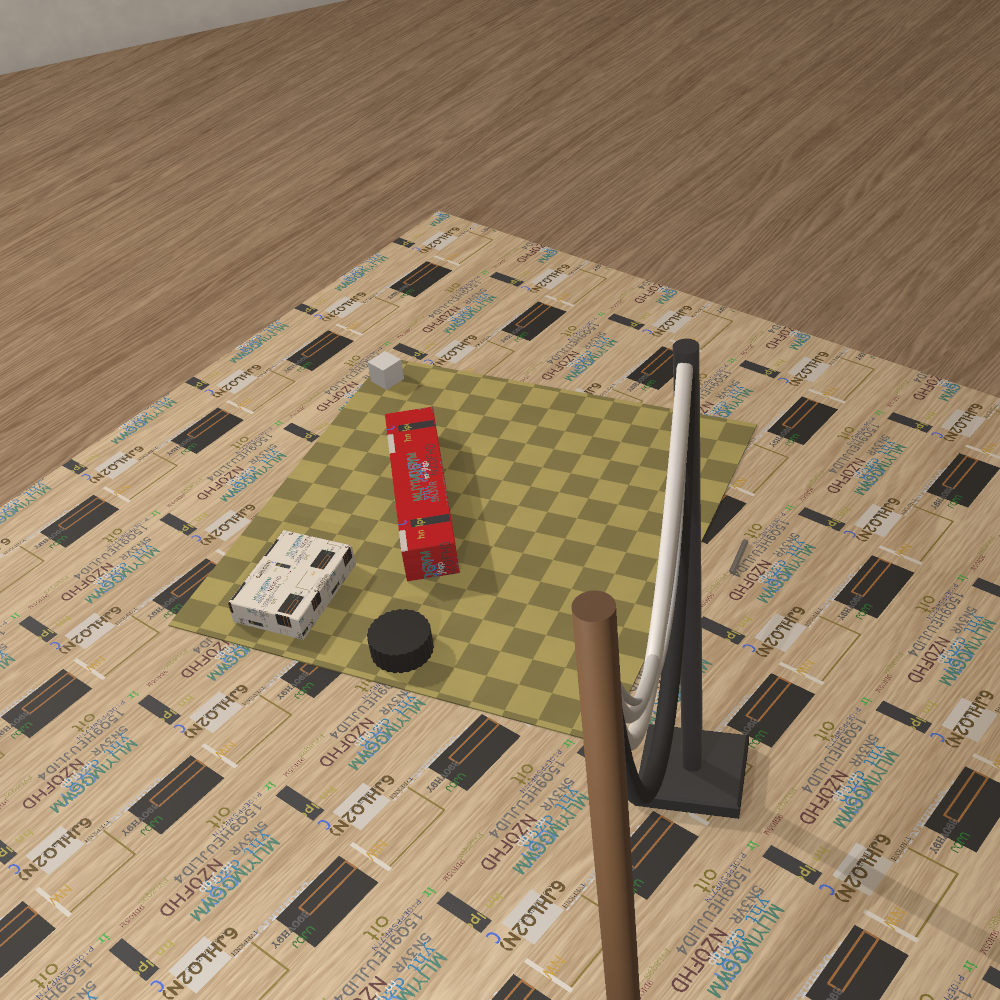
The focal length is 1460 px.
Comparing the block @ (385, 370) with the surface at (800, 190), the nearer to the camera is the block @ (385, 370).
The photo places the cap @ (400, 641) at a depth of 1165 millimeters.
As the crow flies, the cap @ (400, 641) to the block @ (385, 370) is 375 millimeters.
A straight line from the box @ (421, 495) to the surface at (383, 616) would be 135 millimeters long.
